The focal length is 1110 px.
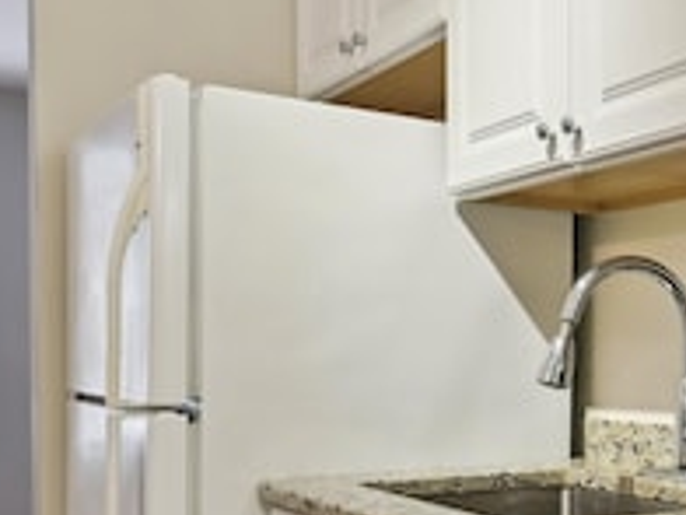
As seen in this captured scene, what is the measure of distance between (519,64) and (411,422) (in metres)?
0.62

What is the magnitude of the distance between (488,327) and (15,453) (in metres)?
4.72

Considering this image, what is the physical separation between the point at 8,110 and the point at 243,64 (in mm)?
3917

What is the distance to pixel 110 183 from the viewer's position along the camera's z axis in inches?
83.2

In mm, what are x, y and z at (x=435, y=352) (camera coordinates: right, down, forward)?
(160, 161, 1926)

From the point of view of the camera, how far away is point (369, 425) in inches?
73.8

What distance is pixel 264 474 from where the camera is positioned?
5.94 feet

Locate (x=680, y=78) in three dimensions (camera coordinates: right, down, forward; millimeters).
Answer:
(428, -231, 1396)

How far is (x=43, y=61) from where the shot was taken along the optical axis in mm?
2533

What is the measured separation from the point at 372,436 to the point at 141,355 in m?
0.38

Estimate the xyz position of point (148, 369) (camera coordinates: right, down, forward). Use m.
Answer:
(-0.28, 0.17, 1.79)

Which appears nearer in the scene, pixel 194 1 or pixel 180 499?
pixel 180 499

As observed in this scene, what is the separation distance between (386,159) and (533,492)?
2.01 feet

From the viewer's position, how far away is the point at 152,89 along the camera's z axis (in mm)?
1809

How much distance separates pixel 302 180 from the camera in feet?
6.05

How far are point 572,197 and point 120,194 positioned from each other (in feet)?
2.48

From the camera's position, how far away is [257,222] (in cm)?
181

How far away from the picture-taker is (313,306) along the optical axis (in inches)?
72.5

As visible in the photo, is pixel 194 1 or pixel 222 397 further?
pixel 194 1

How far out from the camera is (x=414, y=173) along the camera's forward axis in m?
1.93
